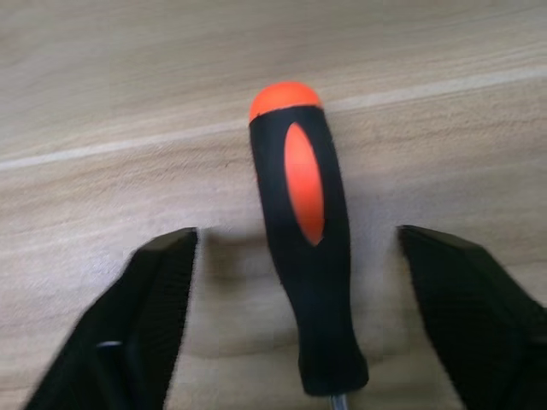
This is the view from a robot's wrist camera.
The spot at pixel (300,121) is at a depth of 3.8 inches.
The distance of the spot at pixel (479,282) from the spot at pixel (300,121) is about 2.4 inches.
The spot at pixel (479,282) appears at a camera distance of 2.7 inches.
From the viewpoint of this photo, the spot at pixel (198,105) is 4.8 inches away.
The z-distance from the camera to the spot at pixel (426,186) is 4.3 inches.
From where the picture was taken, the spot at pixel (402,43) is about 4.6 inches away.
